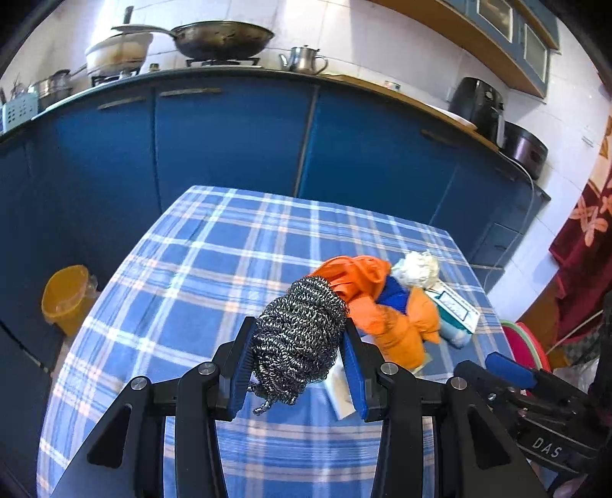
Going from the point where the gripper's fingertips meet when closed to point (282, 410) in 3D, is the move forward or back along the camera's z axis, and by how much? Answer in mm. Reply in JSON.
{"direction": "forward", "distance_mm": 29}

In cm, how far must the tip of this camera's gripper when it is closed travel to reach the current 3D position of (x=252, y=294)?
12.3

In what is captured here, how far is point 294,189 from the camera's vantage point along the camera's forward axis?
59.2 cm

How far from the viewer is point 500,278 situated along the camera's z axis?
100.5 cm

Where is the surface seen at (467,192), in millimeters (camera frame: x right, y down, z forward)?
(571, -238, 634)

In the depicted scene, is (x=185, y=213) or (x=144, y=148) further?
(x=144, y=148)

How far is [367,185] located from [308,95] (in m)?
0.284

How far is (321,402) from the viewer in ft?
0.554

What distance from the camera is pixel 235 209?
0.365 m

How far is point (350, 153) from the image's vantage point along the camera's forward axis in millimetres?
535

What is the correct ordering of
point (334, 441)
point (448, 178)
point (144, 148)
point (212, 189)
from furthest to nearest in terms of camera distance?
point (448, 178) → point (144, 148) → point (212, 189) → point (334, 441)

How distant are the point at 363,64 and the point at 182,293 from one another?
109.0cm

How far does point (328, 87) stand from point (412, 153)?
284mm

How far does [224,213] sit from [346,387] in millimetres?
297

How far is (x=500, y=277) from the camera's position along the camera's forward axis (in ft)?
3.299

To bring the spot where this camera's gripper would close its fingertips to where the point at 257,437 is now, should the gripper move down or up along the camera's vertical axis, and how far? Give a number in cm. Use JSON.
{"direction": "down", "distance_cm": 9.5}

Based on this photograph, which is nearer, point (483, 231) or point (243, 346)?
point (243, 346)

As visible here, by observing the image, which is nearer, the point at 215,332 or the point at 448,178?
the point at 215,332

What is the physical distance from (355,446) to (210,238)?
0.288 meters

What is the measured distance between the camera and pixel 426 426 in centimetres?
15.6

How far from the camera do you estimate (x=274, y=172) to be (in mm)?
552

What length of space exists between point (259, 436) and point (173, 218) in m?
0.311

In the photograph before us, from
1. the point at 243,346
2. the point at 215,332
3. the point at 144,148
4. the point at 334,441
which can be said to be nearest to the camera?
the point at 243,346

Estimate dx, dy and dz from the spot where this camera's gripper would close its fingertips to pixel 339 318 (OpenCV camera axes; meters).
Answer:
(0.019, -0.008, -0.021)

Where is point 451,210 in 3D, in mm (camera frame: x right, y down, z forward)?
(517, -178, 680)

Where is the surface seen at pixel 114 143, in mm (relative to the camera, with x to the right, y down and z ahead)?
(-477, -304, 406)

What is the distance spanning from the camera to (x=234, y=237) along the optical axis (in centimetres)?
31.1
